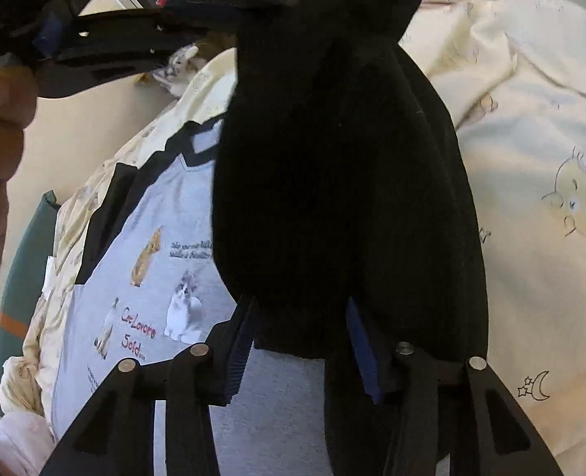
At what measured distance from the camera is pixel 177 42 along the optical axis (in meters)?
0.10

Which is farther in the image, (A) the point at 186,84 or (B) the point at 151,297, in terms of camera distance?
(A) the point at 186,84

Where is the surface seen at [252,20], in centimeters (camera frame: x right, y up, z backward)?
(-1.8, 9.1, -7.7)

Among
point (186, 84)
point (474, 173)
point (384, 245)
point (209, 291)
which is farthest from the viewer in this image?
point (186, 84)

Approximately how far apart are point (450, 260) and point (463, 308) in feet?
0.07

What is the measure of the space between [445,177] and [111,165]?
91.0 centimetres

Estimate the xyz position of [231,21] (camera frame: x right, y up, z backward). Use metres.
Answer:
(-0.028, 0.095, -0.079)

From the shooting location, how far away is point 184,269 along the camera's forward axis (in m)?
0.21

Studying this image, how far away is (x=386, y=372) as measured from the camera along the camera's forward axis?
0.219ft

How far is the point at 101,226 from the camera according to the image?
1.301ft

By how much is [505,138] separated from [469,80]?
0.244ft

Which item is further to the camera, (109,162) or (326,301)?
(109,162)

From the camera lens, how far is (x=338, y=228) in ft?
0.34

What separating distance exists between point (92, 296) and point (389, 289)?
0.42 metres

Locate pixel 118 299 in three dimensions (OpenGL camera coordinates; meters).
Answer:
(-0.210, -0.075, -0.247)

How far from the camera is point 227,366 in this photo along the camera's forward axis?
0.07 meters

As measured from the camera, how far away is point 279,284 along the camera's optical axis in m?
0.12

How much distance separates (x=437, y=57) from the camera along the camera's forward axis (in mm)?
176

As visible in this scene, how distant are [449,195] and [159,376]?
0.403 feet

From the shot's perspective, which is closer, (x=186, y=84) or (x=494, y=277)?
(x=494, y=277)

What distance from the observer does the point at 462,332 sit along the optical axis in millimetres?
82

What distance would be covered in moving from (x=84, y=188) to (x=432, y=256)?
944 millimetres

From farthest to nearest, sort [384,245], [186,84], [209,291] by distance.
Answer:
[186,84], [209,291], [384,245]
